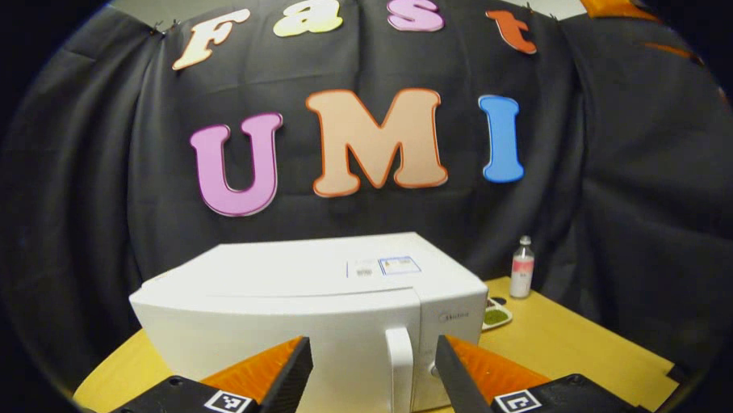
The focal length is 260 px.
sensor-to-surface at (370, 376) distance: 21.2 cm
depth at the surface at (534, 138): 65.3 cm
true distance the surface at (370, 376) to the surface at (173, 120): 89.7 cm
